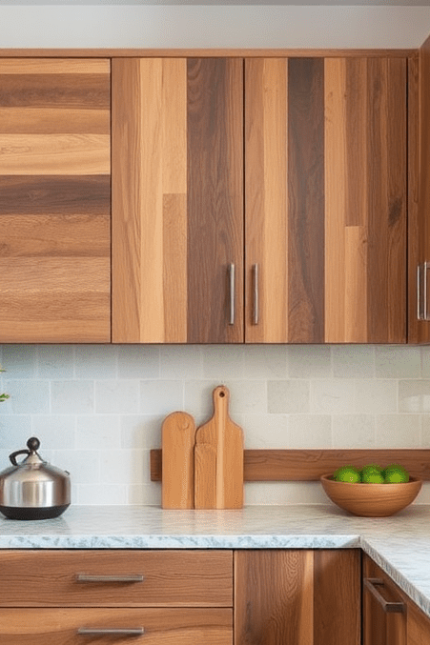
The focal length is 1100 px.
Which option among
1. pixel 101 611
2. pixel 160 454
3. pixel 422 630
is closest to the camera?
pixel 422 630

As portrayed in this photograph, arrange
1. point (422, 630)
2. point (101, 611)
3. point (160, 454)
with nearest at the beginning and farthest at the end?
point (422, 630), point (101, 611), point (160, 454)

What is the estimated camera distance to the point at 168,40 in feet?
11.7

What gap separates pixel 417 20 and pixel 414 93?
446mm

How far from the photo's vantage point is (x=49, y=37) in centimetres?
357

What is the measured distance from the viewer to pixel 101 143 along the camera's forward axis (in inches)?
130

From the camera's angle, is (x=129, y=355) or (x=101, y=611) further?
(x=129, y=355)

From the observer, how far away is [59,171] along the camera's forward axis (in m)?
3.28

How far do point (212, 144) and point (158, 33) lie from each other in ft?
1.69

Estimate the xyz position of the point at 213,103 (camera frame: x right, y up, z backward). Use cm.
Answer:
(-1, 65, -331)

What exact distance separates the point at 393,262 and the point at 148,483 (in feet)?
3.49

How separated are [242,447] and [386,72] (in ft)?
4.04

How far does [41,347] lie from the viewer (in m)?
3.57

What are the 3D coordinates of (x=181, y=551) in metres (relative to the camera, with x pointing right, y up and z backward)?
(-0.09, -0.62, -2.92)

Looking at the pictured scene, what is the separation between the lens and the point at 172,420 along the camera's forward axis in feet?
11.5

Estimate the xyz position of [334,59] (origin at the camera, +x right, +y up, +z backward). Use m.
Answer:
(0.35, 0.78, -3.33)

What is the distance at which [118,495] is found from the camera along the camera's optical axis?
11.7 ft

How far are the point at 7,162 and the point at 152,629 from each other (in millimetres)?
1427

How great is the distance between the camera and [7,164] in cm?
327

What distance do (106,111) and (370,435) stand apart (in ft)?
4.39

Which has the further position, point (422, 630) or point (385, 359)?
point (385, 359)

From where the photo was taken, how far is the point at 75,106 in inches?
130

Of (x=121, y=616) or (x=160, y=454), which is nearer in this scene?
(x=121, y=616)
